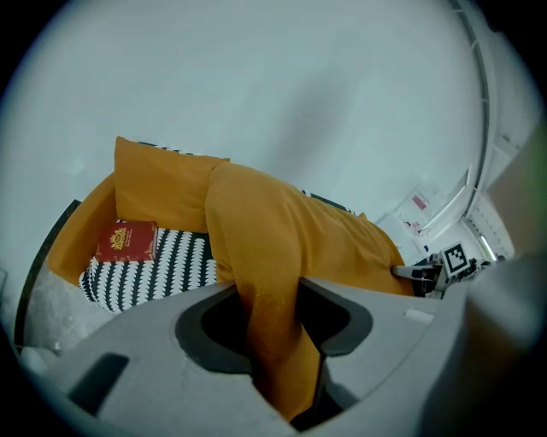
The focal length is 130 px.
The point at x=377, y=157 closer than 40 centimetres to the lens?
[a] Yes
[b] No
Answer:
[b] No
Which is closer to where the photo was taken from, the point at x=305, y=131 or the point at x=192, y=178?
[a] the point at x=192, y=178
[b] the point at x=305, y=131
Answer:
[a] the point at x=192, y=178
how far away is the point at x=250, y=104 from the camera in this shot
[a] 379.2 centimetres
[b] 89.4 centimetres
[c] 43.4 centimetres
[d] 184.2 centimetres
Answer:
[c] 43.4 centimetres
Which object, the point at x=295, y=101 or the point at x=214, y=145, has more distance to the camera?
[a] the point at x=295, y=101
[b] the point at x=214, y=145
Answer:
[b] the point at x=214, y=145
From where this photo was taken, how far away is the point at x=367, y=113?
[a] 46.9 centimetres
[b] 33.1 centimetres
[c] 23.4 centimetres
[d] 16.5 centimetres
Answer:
[a] 46.9 centimetres
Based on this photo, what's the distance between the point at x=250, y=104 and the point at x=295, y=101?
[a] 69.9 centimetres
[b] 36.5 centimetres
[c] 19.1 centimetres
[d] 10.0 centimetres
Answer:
[c] 19.1 centimetres
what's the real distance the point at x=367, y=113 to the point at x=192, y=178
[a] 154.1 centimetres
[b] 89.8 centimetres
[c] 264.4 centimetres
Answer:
[b] 89.8 centimetres
